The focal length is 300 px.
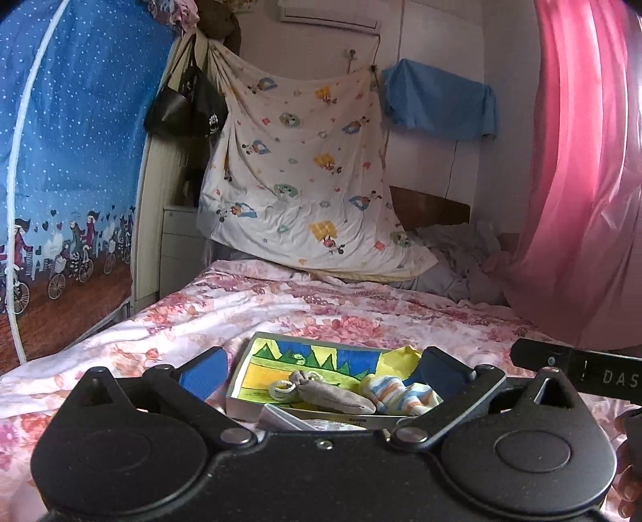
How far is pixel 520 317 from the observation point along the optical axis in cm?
112.8

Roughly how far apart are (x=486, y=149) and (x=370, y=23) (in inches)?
54.44

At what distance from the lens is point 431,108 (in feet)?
5.984

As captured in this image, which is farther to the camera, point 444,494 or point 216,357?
point 216,357

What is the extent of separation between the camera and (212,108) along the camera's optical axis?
1434 mm

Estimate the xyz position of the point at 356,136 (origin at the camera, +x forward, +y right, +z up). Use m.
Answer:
(1.717, 0.193, 0.872)

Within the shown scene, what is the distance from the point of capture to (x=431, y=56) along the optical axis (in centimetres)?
182.1

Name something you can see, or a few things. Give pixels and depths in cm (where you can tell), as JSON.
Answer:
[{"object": "pink curtain", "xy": [582, 181]}, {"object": "blue fabric wardrobe", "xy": [68, 181]}, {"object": "grey sock", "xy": [333, 396], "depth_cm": 39.9}, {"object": "cartoon-print sheet", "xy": [305, 181], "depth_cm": 157.4}, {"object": "shallow box", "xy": [241, 376], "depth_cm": 48.2}]

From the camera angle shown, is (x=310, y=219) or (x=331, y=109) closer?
(x=310, y=219)

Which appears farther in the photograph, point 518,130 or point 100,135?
point 518,130

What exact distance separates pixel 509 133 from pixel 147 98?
2.166 meters

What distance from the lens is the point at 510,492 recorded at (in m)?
0.037

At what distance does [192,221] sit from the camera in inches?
60.67

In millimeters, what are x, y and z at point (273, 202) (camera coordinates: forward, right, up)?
(1382, -248, 352)

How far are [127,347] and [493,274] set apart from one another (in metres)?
1.487

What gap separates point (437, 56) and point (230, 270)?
2270mm

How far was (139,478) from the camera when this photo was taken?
3.9 centimetres

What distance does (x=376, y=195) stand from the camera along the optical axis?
148.8cm
